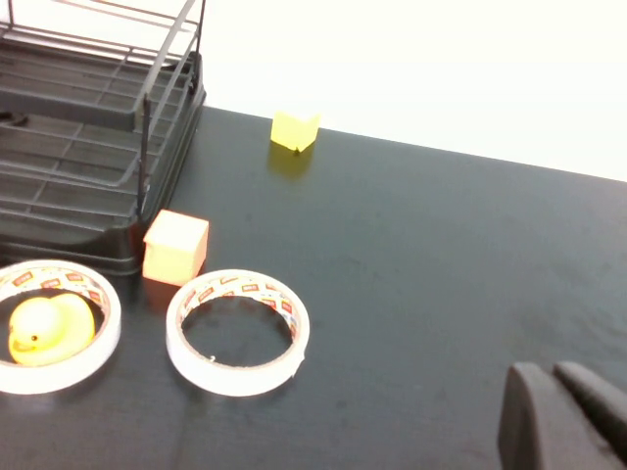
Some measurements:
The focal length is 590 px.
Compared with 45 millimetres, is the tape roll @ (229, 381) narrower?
no

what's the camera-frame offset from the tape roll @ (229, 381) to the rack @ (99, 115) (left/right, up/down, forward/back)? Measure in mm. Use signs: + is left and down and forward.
(72, -159, -19)

